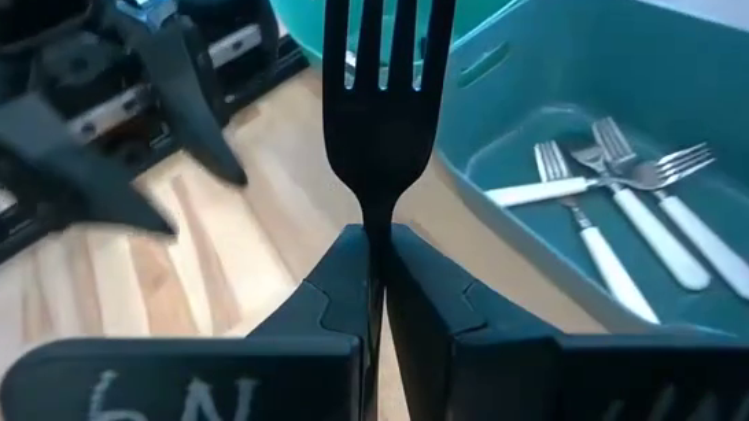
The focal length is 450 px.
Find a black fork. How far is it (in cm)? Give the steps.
Location: (379, 121)
Edges: (322, 83), (441, 94)
Size in the image = sqrt((441 - 322)^2 + (94 - 83)^2) = 120 px
Physical size ≈ 2.6 cm
Depth = focal length * physical size / size in the image = 450 * 2.6 / 120 = 9.8 cm
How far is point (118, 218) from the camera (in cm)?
15.6
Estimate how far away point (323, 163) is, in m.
0.491
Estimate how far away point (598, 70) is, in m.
0.388
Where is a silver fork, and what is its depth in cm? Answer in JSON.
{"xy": [553, 166], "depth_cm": 38.8}
